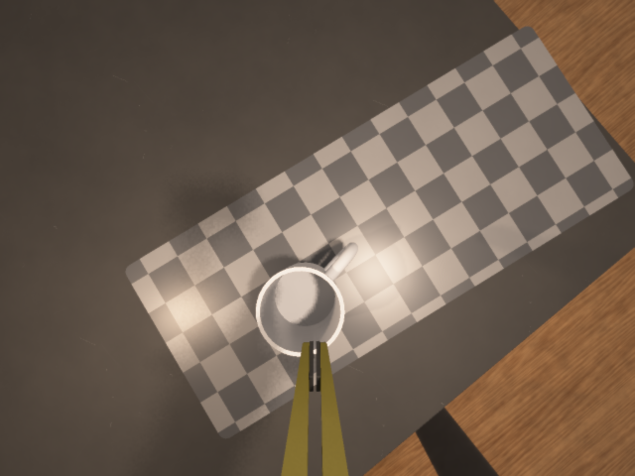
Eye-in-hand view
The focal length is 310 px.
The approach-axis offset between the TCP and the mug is 138mm.
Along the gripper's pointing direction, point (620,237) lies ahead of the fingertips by 177mm.
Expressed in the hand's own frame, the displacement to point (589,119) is 289mm right, 55mm up and 244mm forward.
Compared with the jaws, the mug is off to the left.
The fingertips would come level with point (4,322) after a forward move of 135mm.
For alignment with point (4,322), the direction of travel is left.
